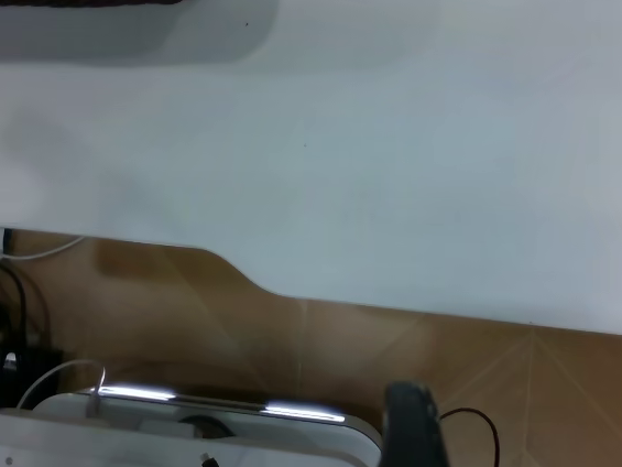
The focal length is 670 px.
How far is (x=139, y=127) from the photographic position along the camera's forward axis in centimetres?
43.8

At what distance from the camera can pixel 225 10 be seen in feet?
1.429

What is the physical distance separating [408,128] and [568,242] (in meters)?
0.116

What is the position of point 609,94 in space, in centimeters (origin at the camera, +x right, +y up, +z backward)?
(17.5, 8.2, -40.3)

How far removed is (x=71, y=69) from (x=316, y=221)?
0.193 meters

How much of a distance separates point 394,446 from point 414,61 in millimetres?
351

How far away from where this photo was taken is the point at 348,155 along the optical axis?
0.420 metres

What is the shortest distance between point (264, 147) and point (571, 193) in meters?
0.188

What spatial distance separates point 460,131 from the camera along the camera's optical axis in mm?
412

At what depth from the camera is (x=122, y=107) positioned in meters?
0.440

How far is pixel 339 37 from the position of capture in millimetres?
425

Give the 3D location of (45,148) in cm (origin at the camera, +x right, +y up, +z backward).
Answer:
(-17.6, 5.6, -44.4)

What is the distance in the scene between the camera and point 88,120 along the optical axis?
0.442 meters

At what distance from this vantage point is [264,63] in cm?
43.0
